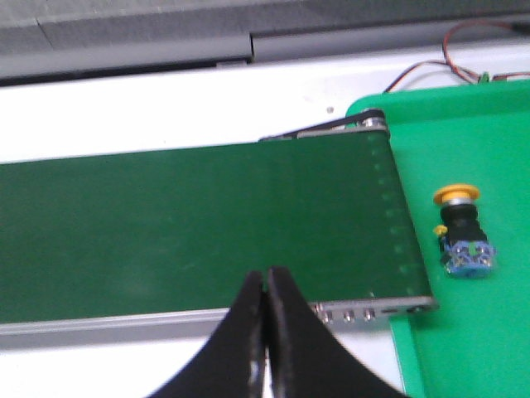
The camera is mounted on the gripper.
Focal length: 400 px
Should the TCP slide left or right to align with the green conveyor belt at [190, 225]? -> Left.
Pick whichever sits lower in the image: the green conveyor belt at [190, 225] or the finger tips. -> The finger tips.
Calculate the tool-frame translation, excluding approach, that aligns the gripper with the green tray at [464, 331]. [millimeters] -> 144mm to the right; 129mm down.
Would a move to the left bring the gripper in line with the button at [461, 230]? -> No.
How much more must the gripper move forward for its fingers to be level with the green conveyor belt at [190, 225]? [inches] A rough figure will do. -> 7in.
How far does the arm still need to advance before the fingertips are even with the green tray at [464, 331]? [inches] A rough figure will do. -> 6in.
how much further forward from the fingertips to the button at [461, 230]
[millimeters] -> 175mm.
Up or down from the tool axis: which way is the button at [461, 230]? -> Down.
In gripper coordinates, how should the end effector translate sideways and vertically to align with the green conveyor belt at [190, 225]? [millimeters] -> 54mm to the left; 55mm down.
